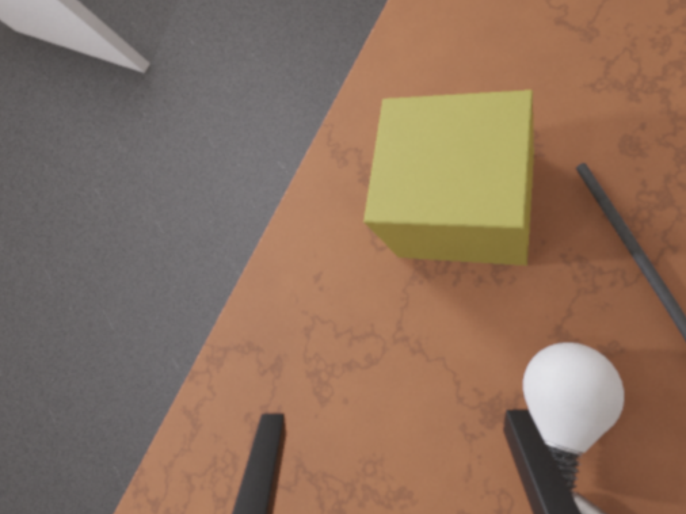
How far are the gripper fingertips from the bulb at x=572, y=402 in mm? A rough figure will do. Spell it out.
seventy-four millimetres
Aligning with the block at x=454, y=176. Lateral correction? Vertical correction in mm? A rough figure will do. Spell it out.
twenty-nine millimetres to the right / fifty-five millimetres up
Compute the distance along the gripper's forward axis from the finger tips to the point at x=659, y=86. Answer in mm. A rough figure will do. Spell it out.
one hundred thirty-five millimetres
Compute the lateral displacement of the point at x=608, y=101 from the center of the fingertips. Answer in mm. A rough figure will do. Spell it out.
one hundred sixteen millimetres to the right
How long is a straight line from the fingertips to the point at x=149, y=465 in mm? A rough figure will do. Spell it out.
one hundred eighty-eight millimetres
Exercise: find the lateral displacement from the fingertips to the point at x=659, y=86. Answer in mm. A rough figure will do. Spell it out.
one hundred thirty-eight millimetres to the right
